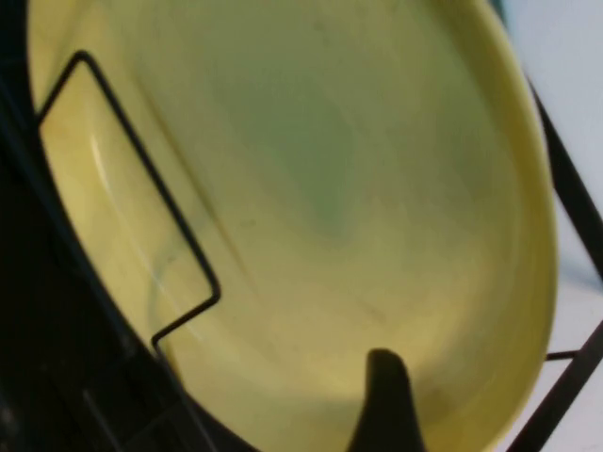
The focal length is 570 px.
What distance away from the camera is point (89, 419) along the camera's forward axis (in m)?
0.258

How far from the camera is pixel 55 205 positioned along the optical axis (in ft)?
0.873

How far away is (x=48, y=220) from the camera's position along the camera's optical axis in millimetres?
263

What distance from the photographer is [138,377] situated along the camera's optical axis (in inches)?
10.68

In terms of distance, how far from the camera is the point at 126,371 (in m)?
0.270

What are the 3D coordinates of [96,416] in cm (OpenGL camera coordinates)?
(-8.9, -8.4, -26.0)

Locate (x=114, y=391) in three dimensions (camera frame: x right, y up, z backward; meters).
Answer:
(-0.083, -0.074, -0.266)

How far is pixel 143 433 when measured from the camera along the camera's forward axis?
26.8 centimetres

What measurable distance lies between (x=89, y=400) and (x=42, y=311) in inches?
1.80

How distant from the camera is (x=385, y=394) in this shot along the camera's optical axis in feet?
0.315

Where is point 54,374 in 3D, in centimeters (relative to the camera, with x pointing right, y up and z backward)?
(-10.7, -6.3, -25.6)

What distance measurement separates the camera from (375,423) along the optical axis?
3.40 inches

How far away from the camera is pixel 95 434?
0.258m

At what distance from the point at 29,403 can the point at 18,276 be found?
0.182 feet
